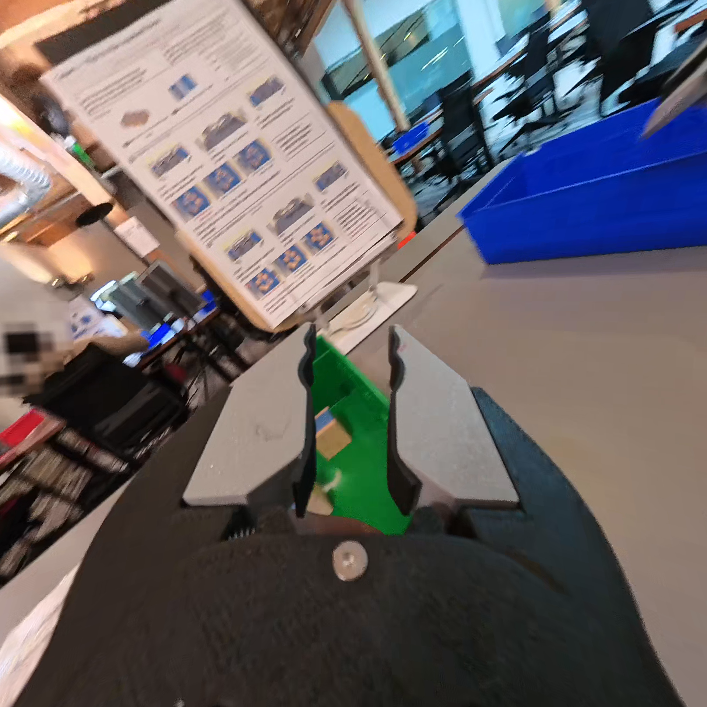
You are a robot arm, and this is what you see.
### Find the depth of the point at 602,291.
33.9 centimetres

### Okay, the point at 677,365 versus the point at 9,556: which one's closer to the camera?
the point at 677,365

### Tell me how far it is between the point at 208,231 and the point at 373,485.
41.3 centimetres

